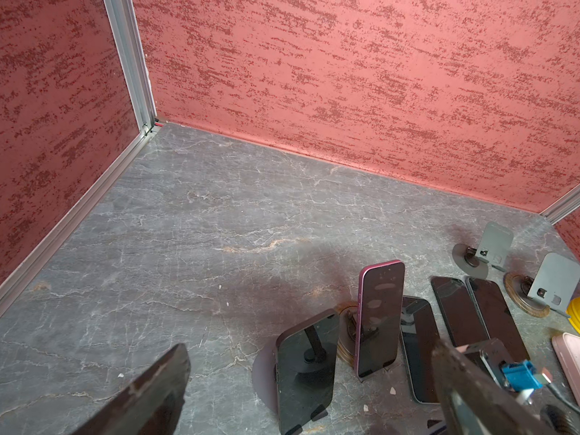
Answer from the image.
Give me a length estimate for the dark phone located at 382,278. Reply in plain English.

Around 5.8 inches long.

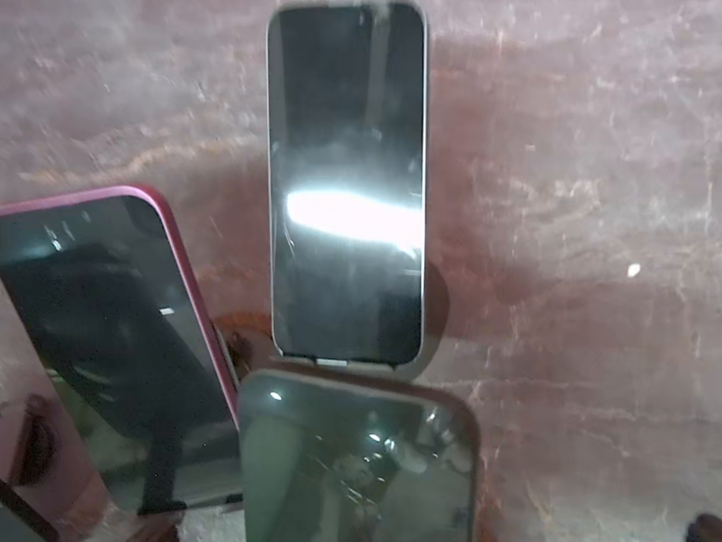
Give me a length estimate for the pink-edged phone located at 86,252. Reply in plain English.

Around 5.6 inches long.

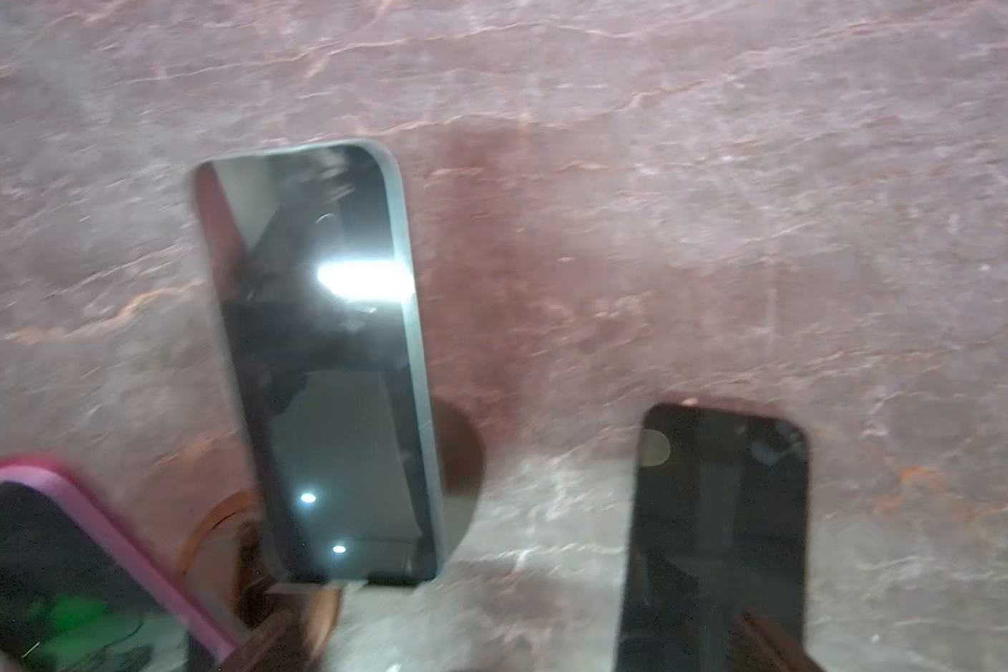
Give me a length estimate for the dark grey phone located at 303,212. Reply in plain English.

Around 5.6 inches long.

